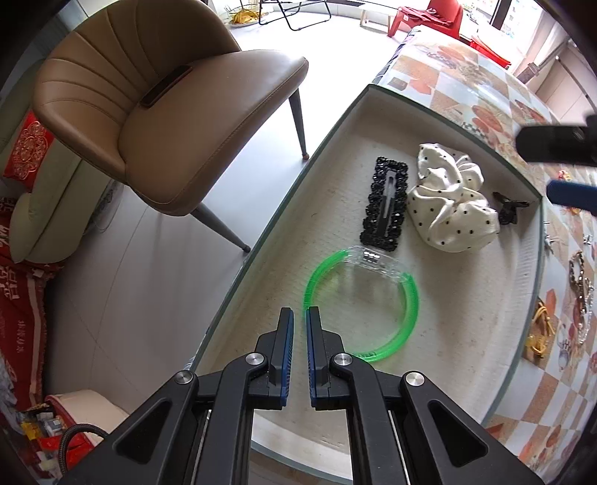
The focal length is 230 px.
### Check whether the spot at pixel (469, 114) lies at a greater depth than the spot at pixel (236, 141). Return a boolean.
false

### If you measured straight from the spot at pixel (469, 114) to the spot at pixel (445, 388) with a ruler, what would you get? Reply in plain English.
Taking depth into account, the spot at pixel (469, 114) and the spot at pixel (445, 388) are 30.3 centimetres apart.

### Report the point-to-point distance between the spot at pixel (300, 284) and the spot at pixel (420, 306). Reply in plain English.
The direct distance between the spot at pixel (300, 284) and the spot at pixel (420, 306) works out to 8.9 centimetres.

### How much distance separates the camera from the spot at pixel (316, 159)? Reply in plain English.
The range from the camera to the spot at pixel (316, 159) is 14.8 centimetres.

